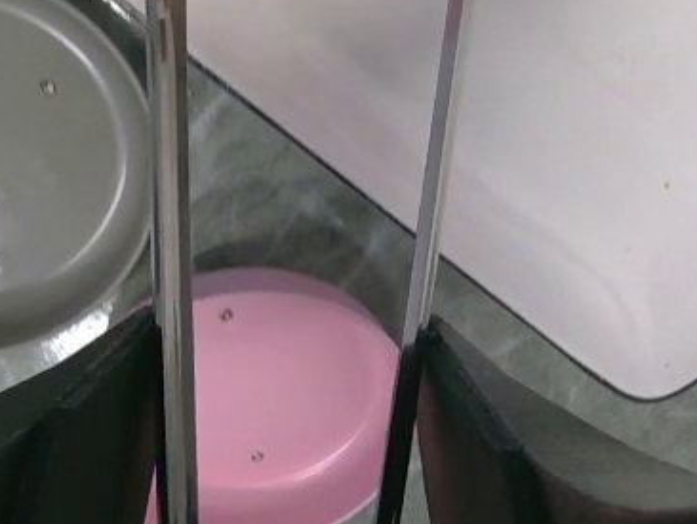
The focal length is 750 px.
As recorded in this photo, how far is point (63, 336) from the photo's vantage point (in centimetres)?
25.3

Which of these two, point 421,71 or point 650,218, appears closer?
point 421,71

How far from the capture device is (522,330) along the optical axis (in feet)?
0.908

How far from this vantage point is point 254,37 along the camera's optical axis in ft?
0.679

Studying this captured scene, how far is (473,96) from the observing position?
0.232 m

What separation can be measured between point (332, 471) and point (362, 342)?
0.056m

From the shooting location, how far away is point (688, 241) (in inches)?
10.24

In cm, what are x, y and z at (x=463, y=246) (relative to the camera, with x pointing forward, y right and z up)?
(23.2, 3.5, 0.5)

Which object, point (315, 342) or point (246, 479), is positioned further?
point (246, 479)

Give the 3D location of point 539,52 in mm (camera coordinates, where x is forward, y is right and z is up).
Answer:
(231, 59, 65)

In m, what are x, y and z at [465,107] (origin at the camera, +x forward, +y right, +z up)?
(0.232, 0.036, 0.048)

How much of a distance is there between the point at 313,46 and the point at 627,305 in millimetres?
139

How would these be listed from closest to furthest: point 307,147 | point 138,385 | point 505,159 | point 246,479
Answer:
point 138,385 → point 307,147 → point 505,159 → point 246,479

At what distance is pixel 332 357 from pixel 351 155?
0.077 meters

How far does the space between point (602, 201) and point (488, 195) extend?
0.042 meters

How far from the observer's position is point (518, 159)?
0.790ft

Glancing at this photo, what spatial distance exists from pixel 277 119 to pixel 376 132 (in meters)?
0.032

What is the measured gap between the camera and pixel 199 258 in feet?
0.817

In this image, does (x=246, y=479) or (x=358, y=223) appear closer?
(x=358, y=223)

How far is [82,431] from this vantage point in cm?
9.5

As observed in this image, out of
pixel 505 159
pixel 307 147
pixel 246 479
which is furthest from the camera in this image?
pixel 246 479

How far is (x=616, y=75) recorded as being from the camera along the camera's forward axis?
0.237 m

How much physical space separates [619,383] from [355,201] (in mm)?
107
